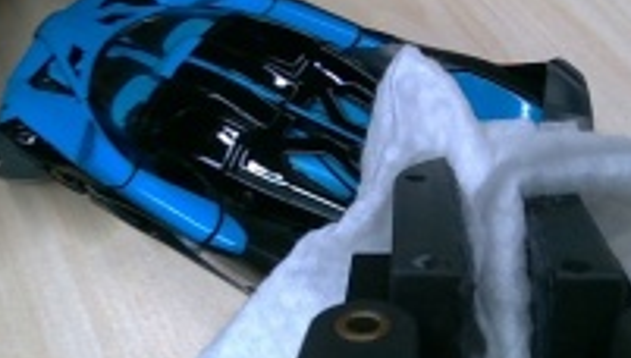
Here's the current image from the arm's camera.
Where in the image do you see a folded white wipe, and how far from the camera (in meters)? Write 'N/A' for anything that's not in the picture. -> (576, 174), 0.09 m
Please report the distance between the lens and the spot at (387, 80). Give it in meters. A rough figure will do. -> 0.12 m.
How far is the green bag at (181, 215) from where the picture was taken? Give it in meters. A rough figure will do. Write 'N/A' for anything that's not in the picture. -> N/A
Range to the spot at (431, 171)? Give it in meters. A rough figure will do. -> 0.09 m.
